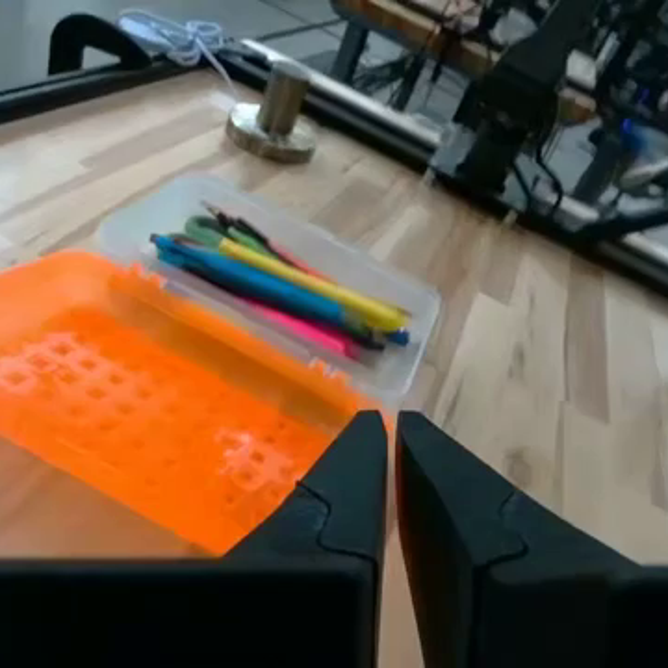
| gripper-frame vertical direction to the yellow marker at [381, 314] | down |
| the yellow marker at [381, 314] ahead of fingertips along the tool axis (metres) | 0.315 |
